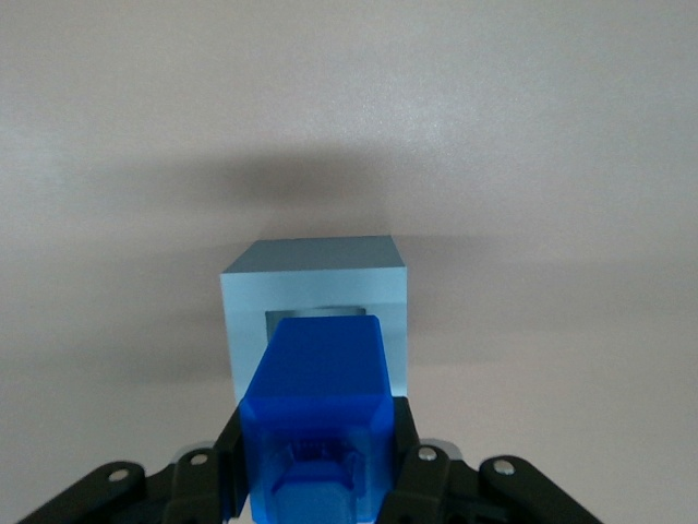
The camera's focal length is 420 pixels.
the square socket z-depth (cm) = 20.3
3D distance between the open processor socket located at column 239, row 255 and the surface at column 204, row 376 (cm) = not in the image
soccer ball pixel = not in frame
